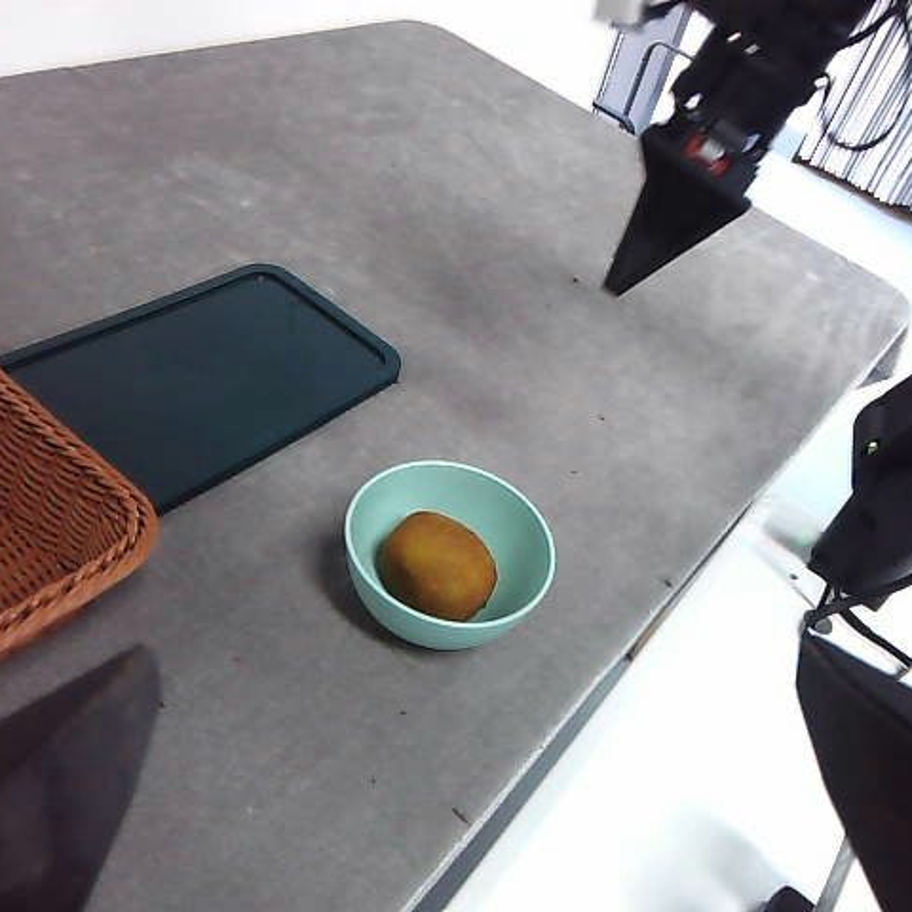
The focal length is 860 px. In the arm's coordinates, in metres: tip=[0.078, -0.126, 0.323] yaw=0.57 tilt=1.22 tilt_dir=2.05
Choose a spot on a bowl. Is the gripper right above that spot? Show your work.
Bowl: at (453, 489)
Going straight down, the gripper lands: below the image
Gap right in the image ≈ 0.040 m
Gap up in the image ≈ 0.315 m
Image right, in the arm's axes = (cos(yaw), sin(yaw)) = (cos(0.57), sin(0.57)) = (0.842, 0.540)
Image up, in the arm's axes = (-sin(yaw), cos(yaw)) = (-0.540, 0.842)
Move = gap right · image right + gap up · image up = 0.040 · (0.842, 0.540) + 0.315 · (-0.540, 0.842) = (-0.136, 0.287) m
Target = tip + move = (0.078, -0.126) + (-0.136, 0.287) = (-0.058, 0.161) m
Length of the move = √((-0.136)² + 0.287²) = 0.318 m
Lined up (within 0.02 m)? 0.318 ≥ 0.02, so no
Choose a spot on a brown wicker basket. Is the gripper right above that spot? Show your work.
Brown wicker basket: at (14, 523)
Going straight down, the gripper lands: below the image
Gap right in the image ≈ -0.195 m
Gap up in the image ≈ 0.258 m
Image right, in the arm's axes = (cos(yaw), sin(yaw)) = (cos(0.57), sin(0.57)) = (0.842, 0.540)
Image up, in the arm's axes = (-sin(yaw), cos(yaw)) = (-0.540, 0.842)
Move = gap right · image right + gap up · image up = -0.195 · (0.842, 0.540) + 0.258 · (-0.540, 0.842) = (-0.304, 0.112) m
Target = tip + move = (0.078, -0.126) + (-0.304, 0.112) = (-0.226, -0.014) m
Length of the move = √((-0.304)² + 0.112²) = 0.324 m
Lined up (within 0.02 m)? 0.324 ≥ 0.02, so no
